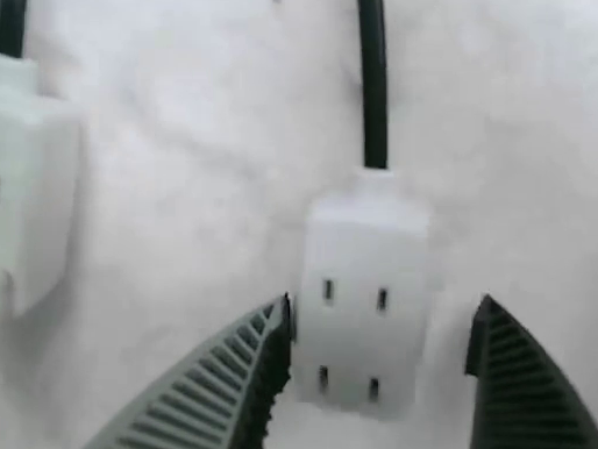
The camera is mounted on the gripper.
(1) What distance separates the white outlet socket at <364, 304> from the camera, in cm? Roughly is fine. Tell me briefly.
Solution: The z-distance from the camera to the white outlet socket at <364, 304> is 11 centimeters.
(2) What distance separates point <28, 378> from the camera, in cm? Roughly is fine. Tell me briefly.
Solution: The z-distance from the camera to point <28, 378> is 15 centimeters.
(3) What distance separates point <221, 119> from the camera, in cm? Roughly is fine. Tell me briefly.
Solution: The z-distance from the camera to point <221, 119> is 12 centimeters.
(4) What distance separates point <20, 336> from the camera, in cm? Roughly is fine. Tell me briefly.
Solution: The z-distance from the camera to point <20, 336> is 15 centimeters.
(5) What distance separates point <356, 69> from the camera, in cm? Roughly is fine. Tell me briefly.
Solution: The z-distance from the camera to point <356, 69> is 12 centimeters.
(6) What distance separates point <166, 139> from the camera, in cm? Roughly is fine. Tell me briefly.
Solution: The z-distance from the camera to point <166, 139> is 13 centimeters.
